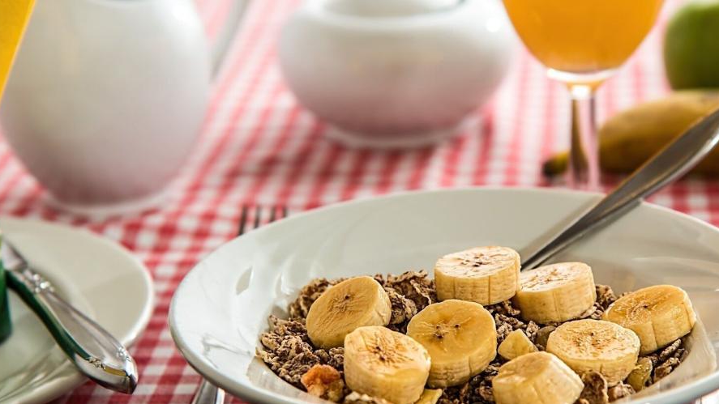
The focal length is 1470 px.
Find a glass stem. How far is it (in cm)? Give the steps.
Pixel: (584, 140)
Opposite edges: (582, 85), (584, 190)
Apparent size = √((584 − 582)² + (190 − 85)²) = 105 px
True size ≈ 4.9 cm
Distance from the camera = focal length × true size ÷ apparent size = 1470 × 4.9 ÷ 105 = 68.6 cm
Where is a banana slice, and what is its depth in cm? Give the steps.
Pixel: (478, 274)
Opposite edges: (436, 279), (518, 270)
Apparent size = √((518 − 436)² + (279 − 270)²) = 82 px
True size ≈ 2.8 cm
Distance from the camera = focal length × true size ÷ apparent size = 1470 × 2.8 ÷ 82 = 50.2 cm
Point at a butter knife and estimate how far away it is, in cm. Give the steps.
Pixel: (70, 327)
Opposite edges: (1, 248), (132, 392)
Apparent size = √((132 − 1)² + (392 − 248)²) = 195 px
True size ≈ 7.0 cm
Distance from the camera = focal length × true size ÷ apparent size = 1470 × 7.0 ÷ 195 = 52.8 cm
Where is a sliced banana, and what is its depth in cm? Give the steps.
Pixel: (654, 315)
Opposite edges: (603, 313), (695, 317)
Apparent size = √((695 − 603)² + (317 − 313)²) = 92 px
True size ≈ 3.0 cm
Distance from the camera = focal length × true size ÷ apparent size = 1470 × 3.0 ÷ 92 = 47.9 cm
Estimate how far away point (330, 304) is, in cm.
49.9
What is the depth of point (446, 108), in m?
0.785
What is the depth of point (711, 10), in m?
0.797
